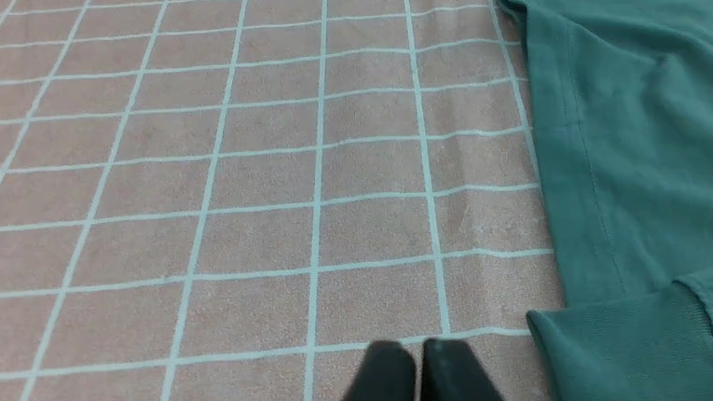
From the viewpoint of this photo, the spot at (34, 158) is 39.8 cm away.
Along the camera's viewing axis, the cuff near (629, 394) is 26.6 cm out.
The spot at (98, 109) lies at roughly 42.5 cm from the camera.
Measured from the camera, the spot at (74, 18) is 50.3 cm away.
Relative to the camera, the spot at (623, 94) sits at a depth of 39.1 cm.
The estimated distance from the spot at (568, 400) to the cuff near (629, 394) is 2.0 cm.
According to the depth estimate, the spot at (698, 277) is 29.3 cm from the camera.
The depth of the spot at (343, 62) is 43.9 cm.
